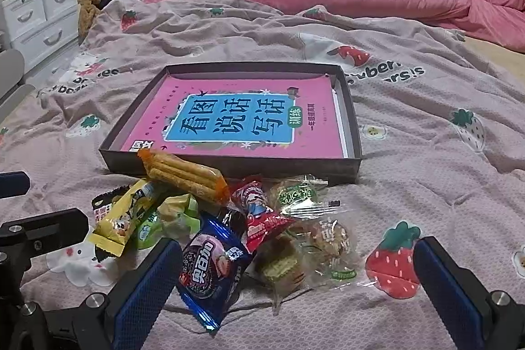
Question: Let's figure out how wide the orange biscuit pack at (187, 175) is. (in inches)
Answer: I'd say 1.0 inches.

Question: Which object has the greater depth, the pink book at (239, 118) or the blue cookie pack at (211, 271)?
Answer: That's the pink book.

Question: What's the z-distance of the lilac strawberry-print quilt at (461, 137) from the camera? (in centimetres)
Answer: Estimated at 33.9 centimetres.

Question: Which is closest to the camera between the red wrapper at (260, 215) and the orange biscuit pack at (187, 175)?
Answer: It looks like the red wrapper is nearer.

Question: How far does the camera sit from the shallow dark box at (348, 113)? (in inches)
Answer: About 14.1 inches.

